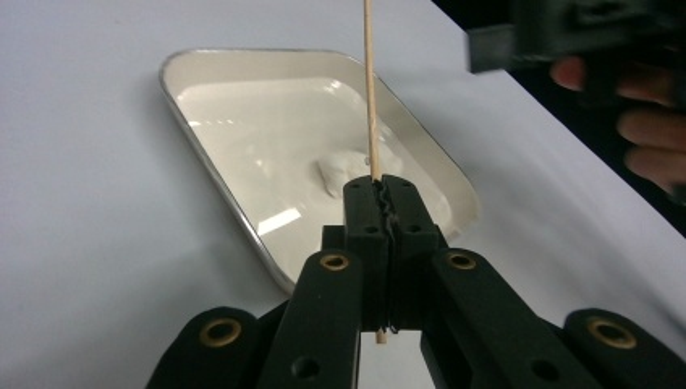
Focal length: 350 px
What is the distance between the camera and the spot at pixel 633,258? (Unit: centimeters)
It's roughly 31.4 cm from the lens.

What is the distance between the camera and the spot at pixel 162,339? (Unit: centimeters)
It's roughly 11.5 cm from the lens.

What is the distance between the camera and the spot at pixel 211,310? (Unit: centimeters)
It's roughly 6.1 cm from the lens.

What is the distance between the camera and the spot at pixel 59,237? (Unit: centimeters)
It's roughly 12.0 cm from the lens.

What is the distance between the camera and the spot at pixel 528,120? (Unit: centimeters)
It's roughly 40.4 cm from the lens.

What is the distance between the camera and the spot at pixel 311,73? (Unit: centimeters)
It's roughly 24.3 cm from the lens.

